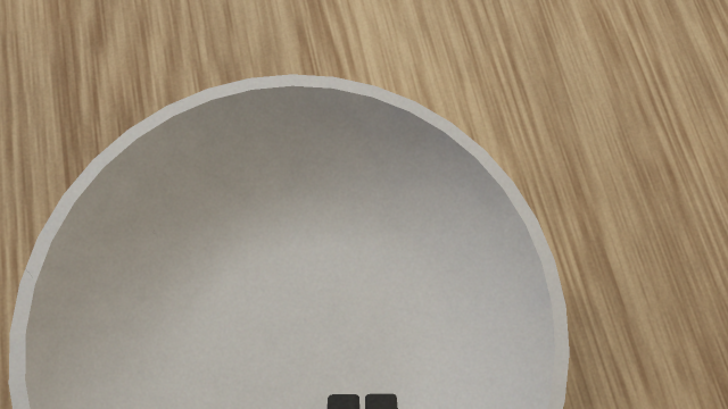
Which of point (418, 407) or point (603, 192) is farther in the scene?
point (603, 192)

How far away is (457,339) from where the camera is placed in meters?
0.153

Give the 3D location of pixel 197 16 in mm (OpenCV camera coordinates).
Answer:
(-48, -54, 184)

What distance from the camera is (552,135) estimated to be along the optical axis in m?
0.181

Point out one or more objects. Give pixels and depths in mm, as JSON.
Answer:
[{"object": "bowl", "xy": [290, 264], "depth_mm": 159}]

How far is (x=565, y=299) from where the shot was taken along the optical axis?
0.166 meters

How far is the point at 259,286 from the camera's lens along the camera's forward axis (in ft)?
0.515

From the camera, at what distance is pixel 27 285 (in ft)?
0.418

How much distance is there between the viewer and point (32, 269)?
12.8 cm

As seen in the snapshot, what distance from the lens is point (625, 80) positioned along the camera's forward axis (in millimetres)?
189

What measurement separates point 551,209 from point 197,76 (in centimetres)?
10.5

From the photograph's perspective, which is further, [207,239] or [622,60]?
[622,60]

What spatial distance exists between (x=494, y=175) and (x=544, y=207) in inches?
1.48

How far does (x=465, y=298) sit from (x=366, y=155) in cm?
4.3

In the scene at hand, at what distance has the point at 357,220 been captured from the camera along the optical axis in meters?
0.163

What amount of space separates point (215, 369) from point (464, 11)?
0.124 metres

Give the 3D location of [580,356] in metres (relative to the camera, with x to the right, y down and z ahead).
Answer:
(0.055, 0.039, 0.162)
